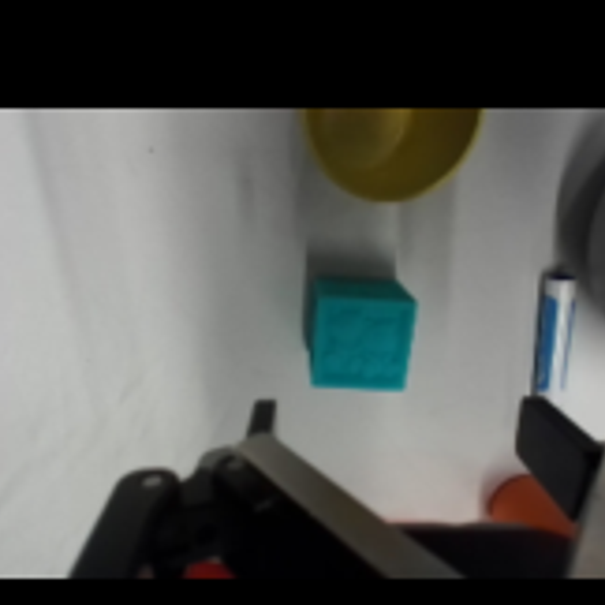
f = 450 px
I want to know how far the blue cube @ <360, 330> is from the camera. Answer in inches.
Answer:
10 inches
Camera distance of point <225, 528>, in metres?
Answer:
0.10 metres
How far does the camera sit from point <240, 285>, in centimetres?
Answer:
30 centimetres
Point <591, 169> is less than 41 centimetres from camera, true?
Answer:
Yes
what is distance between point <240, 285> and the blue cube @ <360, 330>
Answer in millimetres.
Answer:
88 millimetres
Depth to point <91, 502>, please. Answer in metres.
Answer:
0.33 metres
